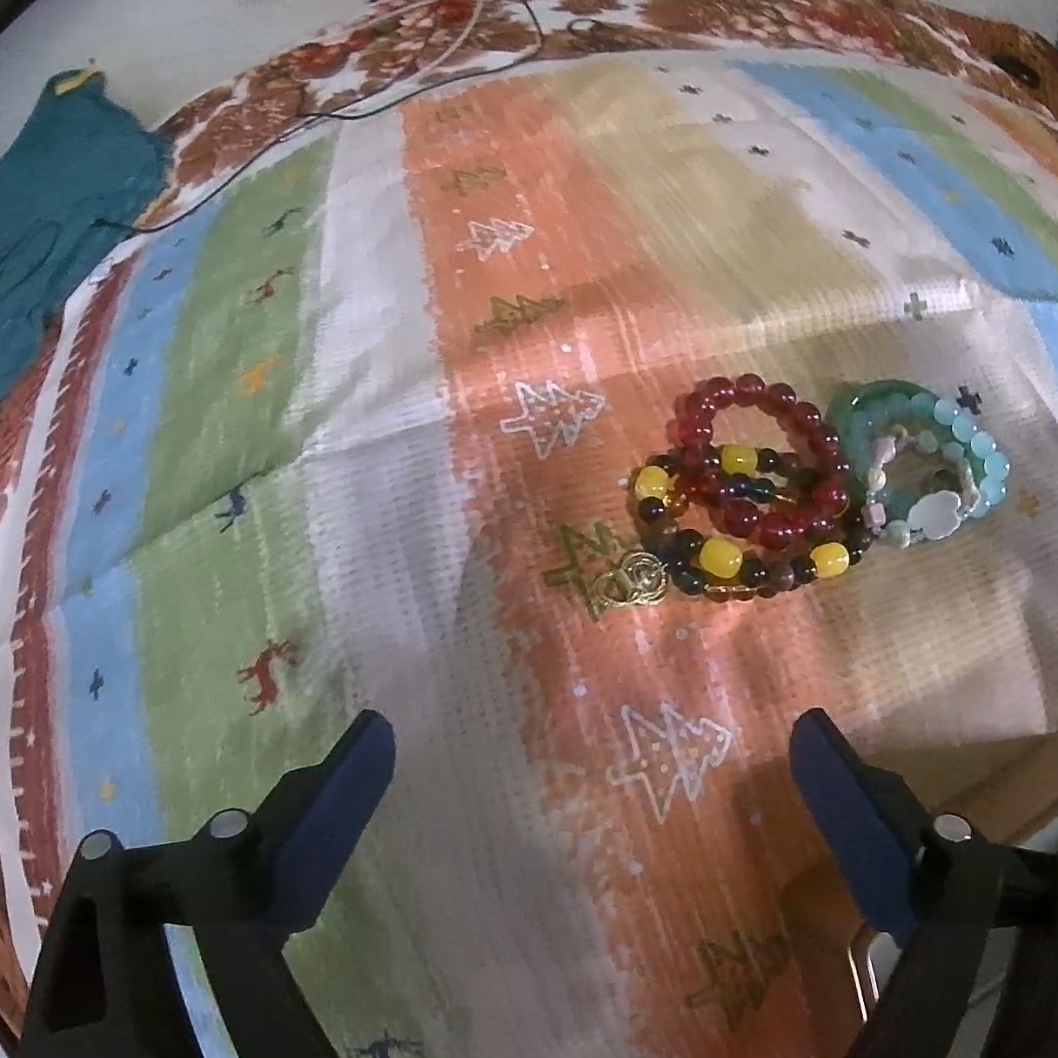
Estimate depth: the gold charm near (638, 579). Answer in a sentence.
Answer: Looking through the camera, the gold charm near (638, 579) is about 0.184 m away.
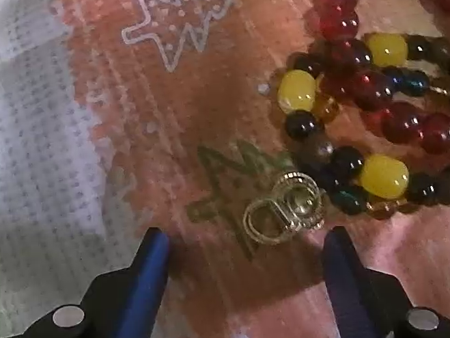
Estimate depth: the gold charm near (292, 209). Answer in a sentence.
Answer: Looking through the camera, the gold charm near (292, 209) is about 0.127 m away.
